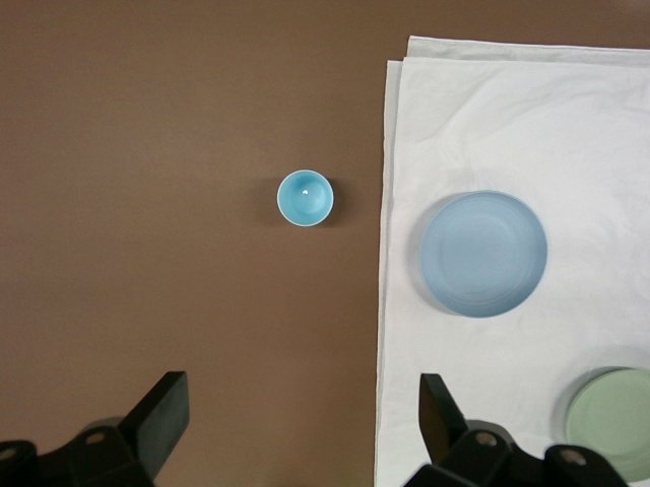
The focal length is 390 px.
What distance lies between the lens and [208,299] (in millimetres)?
636

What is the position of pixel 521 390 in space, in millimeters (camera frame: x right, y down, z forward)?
(318, 234, 642)

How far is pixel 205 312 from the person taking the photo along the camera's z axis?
2.094 ft

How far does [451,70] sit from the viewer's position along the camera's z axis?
0.592m

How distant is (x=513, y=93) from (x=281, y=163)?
37.0 cm

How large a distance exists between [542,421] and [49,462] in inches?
28.79

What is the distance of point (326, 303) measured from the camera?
63.5cm

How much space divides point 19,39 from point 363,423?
807 mm

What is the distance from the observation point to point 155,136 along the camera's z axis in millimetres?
609

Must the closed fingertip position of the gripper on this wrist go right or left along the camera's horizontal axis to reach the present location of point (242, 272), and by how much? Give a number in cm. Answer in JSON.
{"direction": "left", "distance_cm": 12.7}

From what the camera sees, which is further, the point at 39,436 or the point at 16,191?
the point at 39,436

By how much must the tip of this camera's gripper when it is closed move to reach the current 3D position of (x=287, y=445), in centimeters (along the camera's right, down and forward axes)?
(-5.8, 27.2, 49.6)

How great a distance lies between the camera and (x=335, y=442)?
0.659m

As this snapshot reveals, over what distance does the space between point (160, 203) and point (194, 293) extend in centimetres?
15.3

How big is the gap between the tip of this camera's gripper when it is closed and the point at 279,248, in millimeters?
472

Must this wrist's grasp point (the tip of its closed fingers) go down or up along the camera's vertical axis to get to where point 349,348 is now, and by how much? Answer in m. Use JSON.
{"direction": "down", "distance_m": 0.102}

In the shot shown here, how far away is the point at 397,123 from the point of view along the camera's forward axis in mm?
603

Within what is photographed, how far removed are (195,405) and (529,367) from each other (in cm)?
55.5

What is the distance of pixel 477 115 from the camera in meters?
0.599

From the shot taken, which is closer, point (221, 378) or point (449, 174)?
point (449, 174)

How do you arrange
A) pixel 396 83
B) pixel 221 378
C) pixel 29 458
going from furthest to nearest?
pixel 221 378 → pixel 396 83 → pixel 29 458

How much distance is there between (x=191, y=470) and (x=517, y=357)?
579mm

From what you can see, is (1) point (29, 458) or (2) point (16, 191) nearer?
(1) point (29, 458)

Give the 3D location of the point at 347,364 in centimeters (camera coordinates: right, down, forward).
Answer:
(3.2, 19.2, 64.4)

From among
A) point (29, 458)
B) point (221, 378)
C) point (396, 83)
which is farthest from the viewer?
point (221, 378)

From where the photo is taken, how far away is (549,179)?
1.998 ft

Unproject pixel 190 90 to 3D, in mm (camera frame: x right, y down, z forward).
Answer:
(-211, -241, 600)
